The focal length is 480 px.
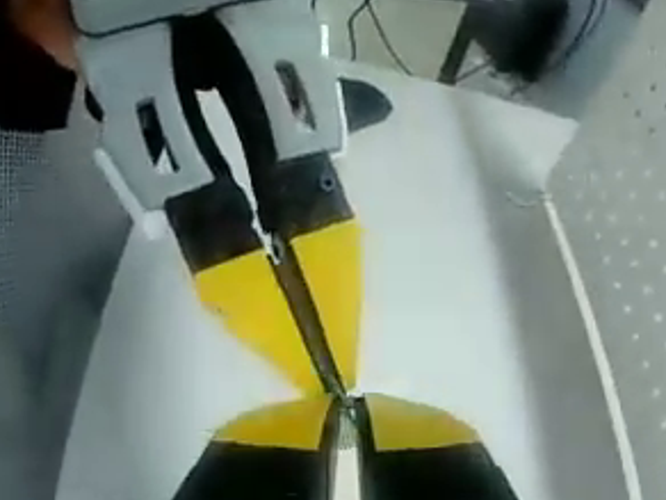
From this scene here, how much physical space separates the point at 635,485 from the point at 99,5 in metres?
0.42

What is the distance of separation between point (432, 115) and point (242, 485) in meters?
0.51

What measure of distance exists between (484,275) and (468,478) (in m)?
0.34

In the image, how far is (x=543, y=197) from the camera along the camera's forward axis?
48.0cm

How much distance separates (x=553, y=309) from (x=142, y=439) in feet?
1.08

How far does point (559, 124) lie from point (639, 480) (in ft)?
1.59

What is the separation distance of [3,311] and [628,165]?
0.47 m

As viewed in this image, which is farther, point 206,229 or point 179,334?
point 179,334

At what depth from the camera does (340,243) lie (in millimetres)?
131

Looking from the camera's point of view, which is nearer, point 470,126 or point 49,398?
point 49,398

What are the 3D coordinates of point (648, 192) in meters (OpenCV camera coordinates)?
(0.250, -0.035, 0.323)

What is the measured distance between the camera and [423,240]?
0.40 meters

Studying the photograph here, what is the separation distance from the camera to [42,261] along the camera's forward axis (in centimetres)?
26.7

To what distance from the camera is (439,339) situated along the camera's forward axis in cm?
34.3

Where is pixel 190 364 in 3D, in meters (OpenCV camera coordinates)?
(-0.087, 0.073, 0.286)

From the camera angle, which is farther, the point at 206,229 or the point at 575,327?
the point at 575,327

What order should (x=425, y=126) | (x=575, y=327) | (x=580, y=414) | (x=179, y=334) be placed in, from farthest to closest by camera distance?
(x=425, y=126) > (x=575, y=327) > (x=580, y=414) > (x=179, y=334)

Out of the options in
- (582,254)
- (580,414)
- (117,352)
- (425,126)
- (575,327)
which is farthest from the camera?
(425,126)

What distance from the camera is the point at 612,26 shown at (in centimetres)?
192.8

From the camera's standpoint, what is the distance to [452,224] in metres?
0.42

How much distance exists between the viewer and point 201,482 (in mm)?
72

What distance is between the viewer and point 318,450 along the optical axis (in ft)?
0.28

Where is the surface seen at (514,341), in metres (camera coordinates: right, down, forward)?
(0.139, 0.075, 0.355)
